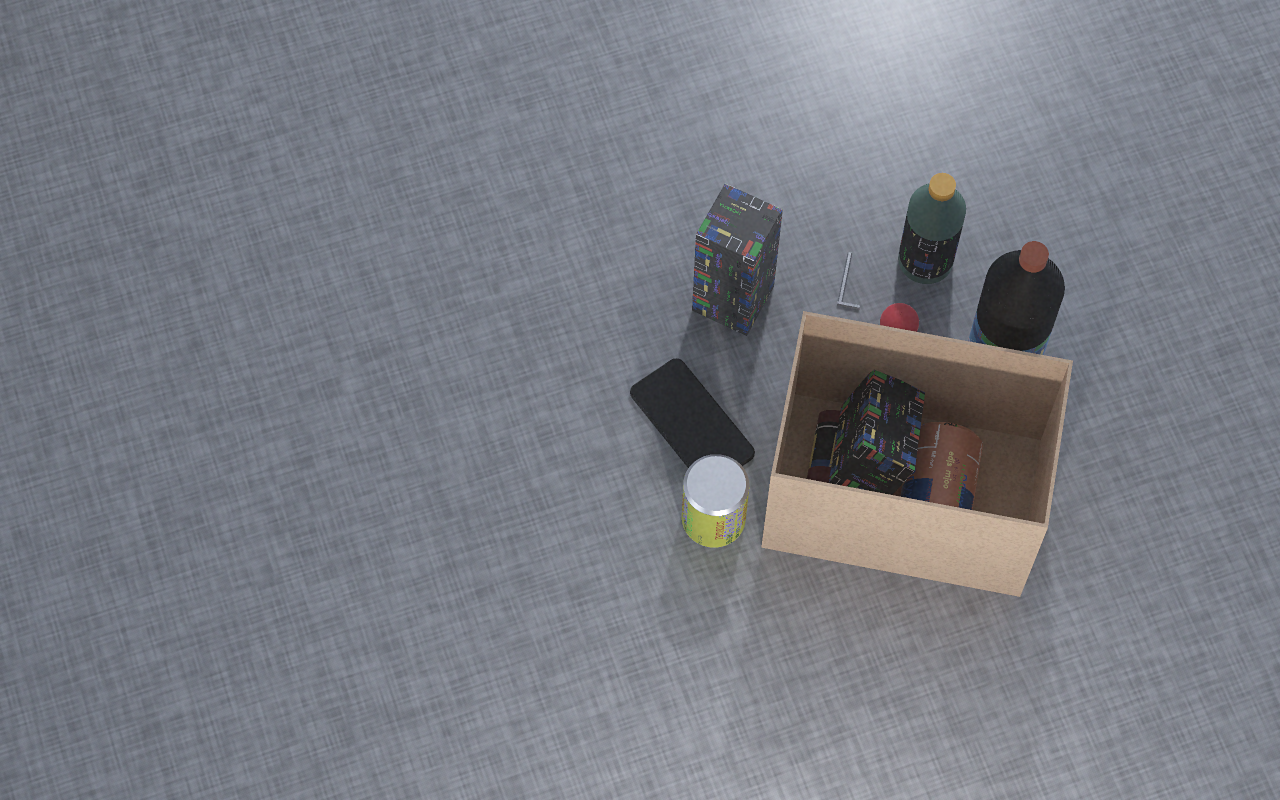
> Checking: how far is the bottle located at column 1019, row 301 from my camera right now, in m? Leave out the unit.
2.93
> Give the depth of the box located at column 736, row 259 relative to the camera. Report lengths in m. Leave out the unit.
3.03
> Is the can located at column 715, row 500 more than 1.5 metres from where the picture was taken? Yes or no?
yes
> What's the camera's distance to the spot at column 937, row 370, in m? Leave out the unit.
3.03
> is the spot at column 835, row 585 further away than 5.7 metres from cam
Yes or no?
no
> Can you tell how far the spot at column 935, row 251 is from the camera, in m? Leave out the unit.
3.14
